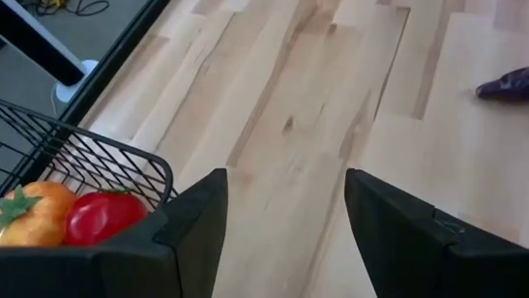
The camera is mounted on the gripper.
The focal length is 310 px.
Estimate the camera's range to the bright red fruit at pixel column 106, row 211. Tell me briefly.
Depth: 10.6 in.

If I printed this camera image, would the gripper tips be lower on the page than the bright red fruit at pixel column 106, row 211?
No.

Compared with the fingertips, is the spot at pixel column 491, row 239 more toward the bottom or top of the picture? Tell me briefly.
The spot at pixel column 491, row 239 is closer to the bottom edge than the fingertips.

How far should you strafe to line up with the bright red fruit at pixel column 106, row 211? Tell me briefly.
Approximately 5.6 in to the left.

